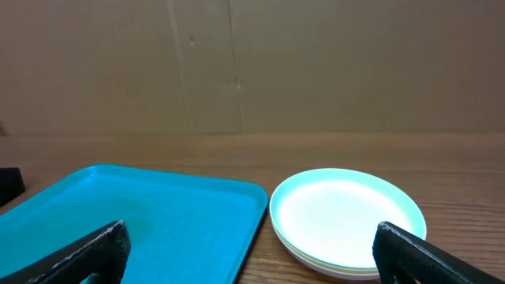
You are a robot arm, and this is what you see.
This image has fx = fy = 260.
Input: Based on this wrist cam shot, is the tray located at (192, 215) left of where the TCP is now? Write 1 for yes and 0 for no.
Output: 1
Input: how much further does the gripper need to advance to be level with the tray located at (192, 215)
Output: about 0.230 meters
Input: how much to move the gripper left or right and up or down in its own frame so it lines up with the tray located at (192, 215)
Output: left 0.089 meters, down 0.190 meters
